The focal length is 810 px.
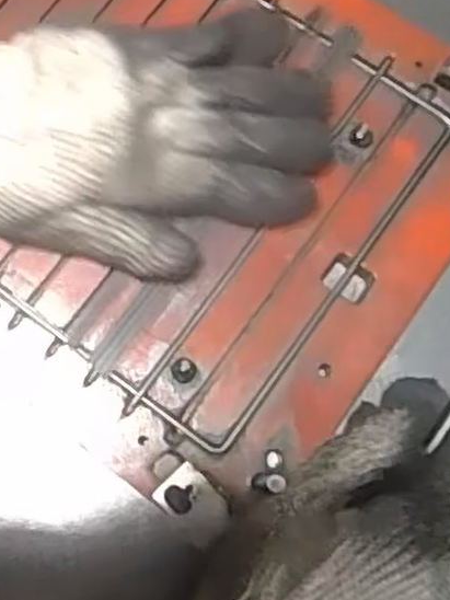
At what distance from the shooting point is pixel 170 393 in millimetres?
336

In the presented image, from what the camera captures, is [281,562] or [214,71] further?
[214,71]

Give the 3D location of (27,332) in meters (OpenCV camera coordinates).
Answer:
(-0.084, 0.014, 0.336)

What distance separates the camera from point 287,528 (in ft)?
0.921

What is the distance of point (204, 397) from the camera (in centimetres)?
33.8

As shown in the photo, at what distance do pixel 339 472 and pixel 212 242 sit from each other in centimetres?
11.2

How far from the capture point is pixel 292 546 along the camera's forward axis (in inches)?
10.84

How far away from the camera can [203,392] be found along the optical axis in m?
0.339

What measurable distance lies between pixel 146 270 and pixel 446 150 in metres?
0.148

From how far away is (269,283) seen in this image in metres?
0.354

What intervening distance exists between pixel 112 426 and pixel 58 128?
12.3 centimetres

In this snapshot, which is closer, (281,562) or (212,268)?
(281,562)

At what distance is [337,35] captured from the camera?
377 mm

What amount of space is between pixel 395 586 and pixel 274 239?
0.491ft

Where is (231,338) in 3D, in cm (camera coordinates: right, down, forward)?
(0.2, 1.6, 34.7)

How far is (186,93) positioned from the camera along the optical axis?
33.7 centimetres

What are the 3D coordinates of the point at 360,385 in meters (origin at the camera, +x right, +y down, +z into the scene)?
(0.055, 0.035, 0.345)

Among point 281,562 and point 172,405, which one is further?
point 172,405

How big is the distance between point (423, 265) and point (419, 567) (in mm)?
141

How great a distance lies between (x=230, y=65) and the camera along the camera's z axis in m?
0.350

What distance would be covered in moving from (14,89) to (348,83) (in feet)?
0.509
